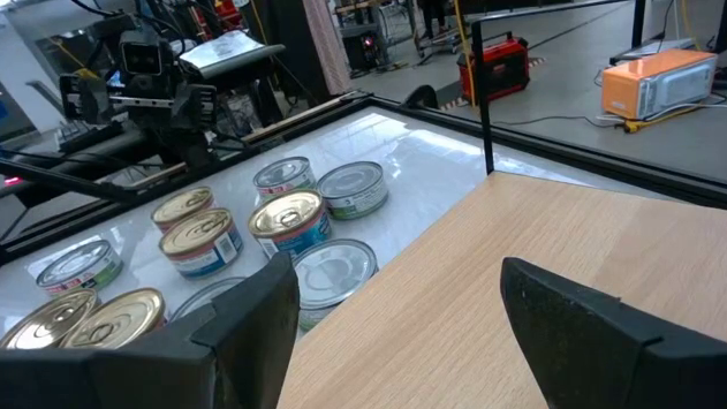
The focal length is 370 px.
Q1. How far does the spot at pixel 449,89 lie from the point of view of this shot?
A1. The spot at pixel 449,89 sits about 135.8 in away.

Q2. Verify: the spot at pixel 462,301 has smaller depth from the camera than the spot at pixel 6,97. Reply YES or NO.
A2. YES

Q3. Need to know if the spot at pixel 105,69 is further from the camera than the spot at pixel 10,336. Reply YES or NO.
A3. YES

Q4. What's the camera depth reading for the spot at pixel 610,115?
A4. It's about 86.4 in away.

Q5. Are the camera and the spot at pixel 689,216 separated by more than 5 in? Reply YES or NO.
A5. YES

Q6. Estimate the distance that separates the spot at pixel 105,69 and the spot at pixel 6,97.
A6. I'd say 183.6 in.

